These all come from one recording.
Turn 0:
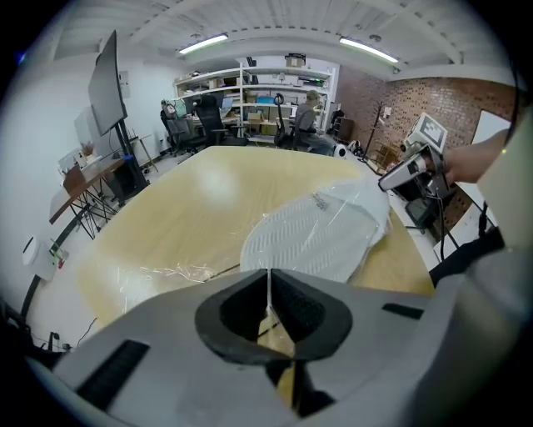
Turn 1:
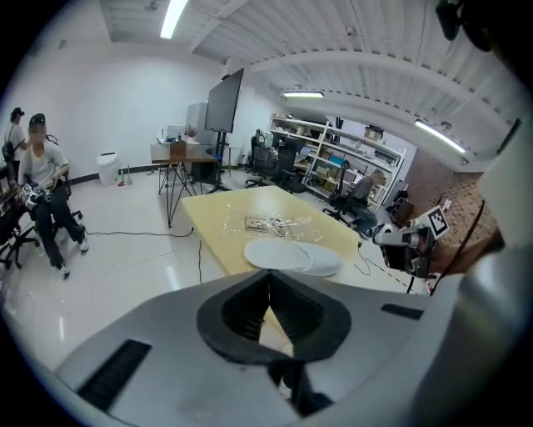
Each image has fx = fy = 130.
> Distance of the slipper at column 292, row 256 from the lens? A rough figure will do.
326 mm
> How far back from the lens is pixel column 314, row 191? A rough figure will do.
3609 mm
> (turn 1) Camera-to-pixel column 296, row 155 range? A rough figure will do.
2971 mm
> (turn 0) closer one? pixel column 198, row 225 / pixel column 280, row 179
pixel column 198, row 225
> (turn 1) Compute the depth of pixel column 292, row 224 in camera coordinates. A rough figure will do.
499 mm
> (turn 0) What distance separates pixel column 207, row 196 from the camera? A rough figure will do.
227 mm
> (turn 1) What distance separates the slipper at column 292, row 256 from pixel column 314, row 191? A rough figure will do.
3607 mm
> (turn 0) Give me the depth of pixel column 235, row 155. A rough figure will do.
401 mm
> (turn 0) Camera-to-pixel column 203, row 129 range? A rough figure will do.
2002 mm
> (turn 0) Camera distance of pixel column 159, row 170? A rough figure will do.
2020 mm
